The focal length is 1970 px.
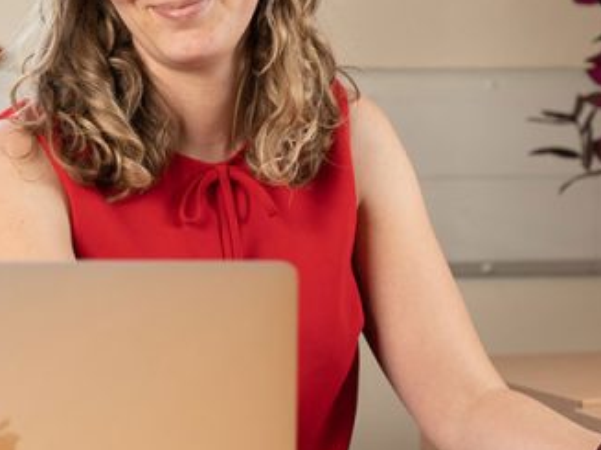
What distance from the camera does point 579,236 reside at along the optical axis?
11.5 feet

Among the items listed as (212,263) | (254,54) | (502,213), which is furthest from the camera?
(502,213)

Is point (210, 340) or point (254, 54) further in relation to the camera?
point (254, 54)

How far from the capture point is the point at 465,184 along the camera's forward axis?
3379 millimetres

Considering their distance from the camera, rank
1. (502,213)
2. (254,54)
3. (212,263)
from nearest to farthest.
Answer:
(212,263)
(254,54)
(502,213)

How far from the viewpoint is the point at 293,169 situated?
2065 mm

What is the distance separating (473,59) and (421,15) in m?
0.12

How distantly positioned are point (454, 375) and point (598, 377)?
1.02m

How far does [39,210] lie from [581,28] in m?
1.74

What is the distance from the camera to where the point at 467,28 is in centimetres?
342

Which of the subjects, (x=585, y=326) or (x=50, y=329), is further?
(x=585, y=326)

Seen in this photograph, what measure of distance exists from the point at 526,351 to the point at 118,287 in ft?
7.56

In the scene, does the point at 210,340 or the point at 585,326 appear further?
the point at 585,326

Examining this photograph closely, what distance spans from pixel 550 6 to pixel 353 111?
137 centimetres

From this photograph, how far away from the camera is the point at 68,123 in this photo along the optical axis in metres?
1.99

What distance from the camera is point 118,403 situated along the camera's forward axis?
1.24 m

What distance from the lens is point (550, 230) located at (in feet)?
11.4

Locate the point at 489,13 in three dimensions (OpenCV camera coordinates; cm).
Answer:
(33, -37, 343)

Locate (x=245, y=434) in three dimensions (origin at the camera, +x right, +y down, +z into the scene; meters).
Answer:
(-0.03, 0.13, 1.25)

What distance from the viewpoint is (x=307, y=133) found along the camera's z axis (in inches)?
81.7

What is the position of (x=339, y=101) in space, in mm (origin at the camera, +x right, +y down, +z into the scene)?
(42, -135, 2158)

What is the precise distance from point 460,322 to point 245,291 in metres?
0.86

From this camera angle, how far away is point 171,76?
6.82 ft
